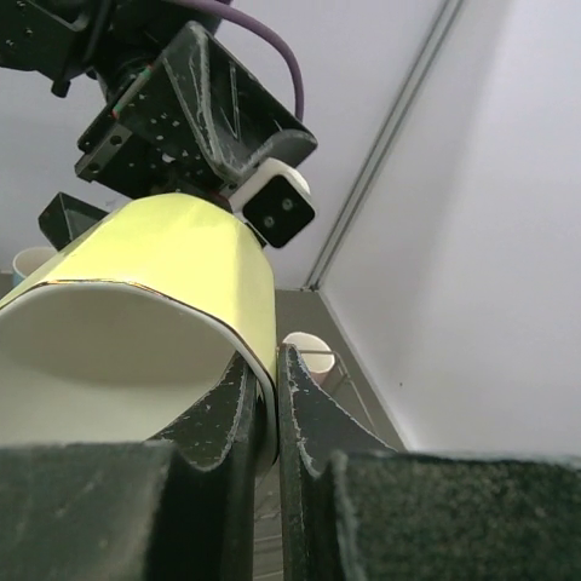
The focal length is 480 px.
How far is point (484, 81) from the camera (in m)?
0.73
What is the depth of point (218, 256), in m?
0.14
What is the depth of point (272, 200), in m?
0.32
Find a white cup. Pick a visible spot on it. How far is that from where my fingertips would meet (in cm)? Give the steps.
Where the fingertips would meet: pixel (270, 359), depth ≈ 14.9 cm
White cup: pixel (321, 363), depth ≈ 73.8 cm
Forward = object depth - fingertip depth = 73.8 - 14.9 = 58.9 cm
Right of the fingertips ≈ 6.5 cm
Down from the fingertips ≈ 8.7 cm
Distance = √(forward² + right² + down²) = √(58.9² + 6.5² + 8.7²) = 59.9 cm
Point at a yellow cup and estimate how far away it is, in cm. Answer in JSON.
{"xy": [116, 335], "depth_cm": 17.0}
